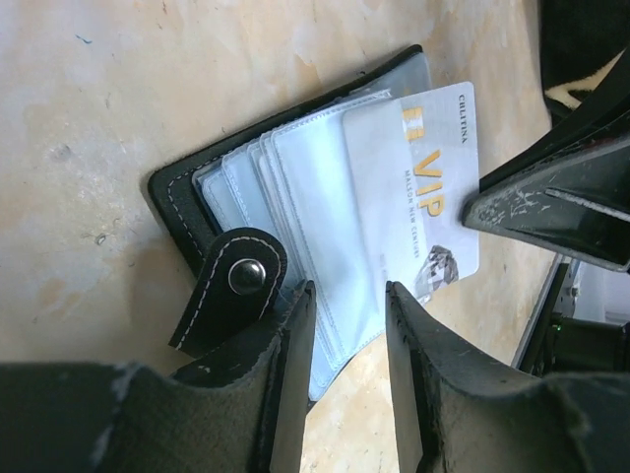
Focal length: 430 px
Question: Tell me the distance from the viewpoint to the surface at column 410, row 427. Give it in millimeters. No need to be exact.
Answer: 86 mm

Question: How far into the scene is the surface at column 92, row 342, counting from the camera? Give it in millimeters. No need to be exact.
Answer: 109 mm

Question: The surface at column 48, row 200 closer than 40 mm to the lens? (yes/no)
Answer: No

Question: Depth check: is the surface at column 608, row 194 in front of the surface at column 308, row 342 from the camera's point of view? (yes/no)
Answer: No

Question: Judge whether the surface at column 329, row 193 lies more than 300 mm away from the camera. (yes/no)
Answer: No

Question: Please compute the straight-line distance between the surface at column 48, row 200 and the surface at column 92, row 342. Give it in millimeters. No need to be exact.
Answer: 36 mm

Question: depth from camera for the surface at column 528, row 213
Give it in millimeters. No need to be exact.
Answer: 172 mm

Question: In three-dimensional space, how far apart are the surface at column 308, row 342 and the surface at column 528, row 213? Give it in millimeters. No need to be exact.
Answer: 109 mm

